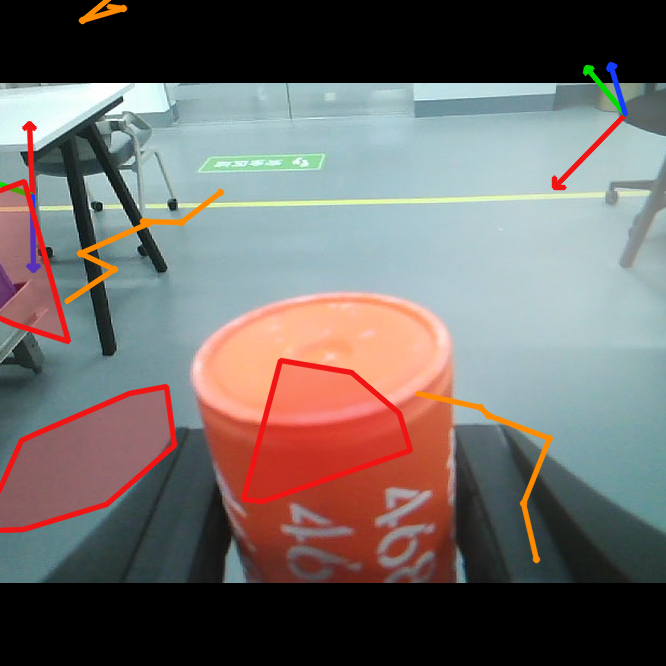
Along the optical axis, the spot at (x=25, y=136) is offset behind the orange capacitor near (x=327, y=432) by 4.3 feet.
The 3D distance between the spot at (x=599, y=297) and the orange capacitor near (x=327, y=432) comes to 6.5 feet.
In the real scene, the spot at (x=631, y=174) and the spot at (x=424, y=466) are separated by 10.1 feet, point to point.
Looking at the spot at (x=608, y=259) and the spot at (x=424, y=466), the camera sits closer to the spot at (x=424, y=466).
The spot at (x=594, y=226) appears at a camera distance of 7.4 feet.
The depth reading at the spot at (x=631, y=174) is 8.7 feet.
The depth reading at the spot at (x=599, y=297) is 6.0 feet.
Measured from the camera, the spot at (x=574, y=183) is 8.6 feet away.
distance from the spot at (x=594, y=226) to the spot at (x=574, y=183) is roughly 1.5 feet
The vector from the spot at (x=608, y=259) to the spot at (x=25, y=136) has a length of 6.5 feet.
